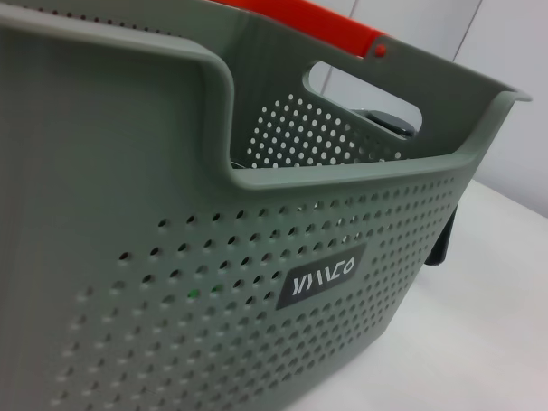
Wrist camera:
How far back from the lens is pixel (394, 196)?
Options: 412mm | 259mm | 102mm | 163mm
259mm

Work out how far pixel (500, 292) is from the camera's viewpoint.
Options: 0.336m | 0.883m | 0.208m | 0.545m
0.545m

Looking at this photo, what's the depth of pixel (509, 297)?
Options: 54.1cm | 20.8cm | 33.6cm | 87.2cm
54.1cm

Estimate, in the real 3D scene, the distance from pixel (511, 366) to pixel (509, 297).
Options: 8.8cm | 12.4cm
12.4cm

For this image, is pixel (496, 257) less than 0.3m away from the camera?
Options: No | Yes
No

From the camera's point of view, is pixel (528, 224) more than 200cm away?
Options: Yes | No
No

